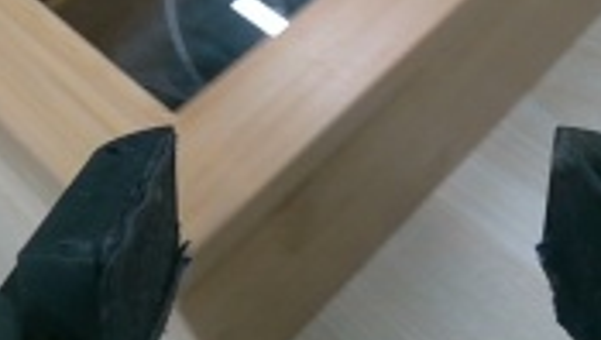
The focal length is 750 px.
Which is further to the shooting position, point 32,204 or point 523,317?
point 32,204

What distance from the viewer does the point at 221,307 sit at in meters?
0.157

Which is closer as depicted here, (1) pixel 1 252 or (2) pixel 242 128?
(2) pixel 242 128

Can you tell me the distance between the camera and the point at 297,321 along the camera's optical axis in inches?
7.91

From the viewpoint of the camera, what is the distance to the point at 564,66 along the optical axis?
24.8cm

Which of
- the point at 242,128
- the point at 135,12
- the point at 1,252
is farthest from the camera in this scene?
the point at 1,252

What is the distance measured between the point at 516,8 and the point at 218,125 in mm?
89

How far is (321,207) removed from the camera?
16.5cm

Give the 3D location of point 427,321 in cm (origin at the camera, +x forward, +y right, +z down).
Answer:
(20.9, 3.5, 4.2)

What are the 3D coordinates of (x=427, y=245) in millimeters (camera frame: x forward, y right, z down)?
(220, 37, 22)

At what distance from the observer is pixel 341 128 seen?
0.145 metres

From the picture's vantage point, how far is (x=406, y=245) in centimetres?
22.1

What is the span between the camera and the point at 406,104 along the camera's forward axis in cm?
16.7

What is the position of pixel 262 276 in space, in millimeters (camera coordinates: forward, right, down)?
(163, -8, 23)

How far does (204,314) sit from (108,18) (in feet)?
0.266

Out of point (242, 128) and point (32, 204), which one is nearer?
point (242, 128)

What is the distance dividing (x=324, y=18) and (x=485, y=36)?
0.049 metres

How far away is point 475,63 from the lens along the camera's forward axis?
18.7cm

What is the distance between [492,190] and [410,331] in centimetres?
5.1

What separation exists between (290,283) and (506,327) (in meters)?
0.067

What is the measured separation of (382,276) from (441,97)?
60 millimetres

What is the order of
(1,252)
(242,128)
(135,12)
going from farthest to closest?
(1,252) > (135,12) > (242,128)

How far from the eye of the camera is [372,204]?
7.49 inches
